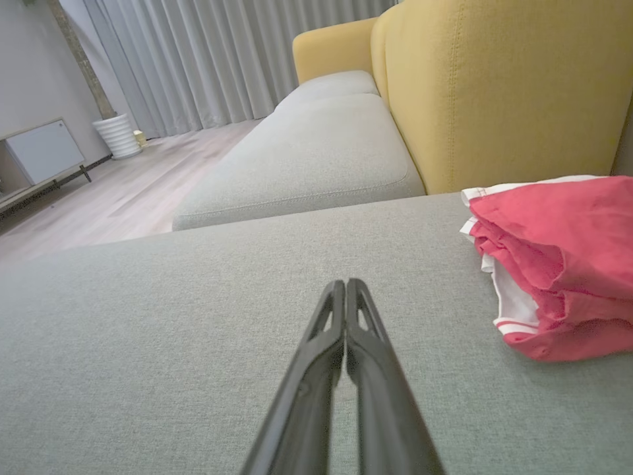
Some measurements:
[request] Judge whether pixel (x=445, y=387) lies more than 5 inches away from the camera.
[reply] yes
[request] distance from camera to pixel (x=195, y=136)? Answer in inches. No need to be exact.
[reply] 143 inches
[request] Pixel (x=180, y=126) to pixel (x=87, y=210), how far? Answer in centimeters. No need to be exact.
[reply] 220 centimeters
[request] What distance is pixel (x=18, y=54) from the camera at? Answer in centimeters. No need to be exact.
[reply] 269 centimeters
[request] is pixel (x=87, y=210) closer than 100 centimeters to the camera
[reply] no
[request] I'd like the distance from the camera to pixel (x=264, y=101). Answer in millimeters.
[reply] 3739 millimeters
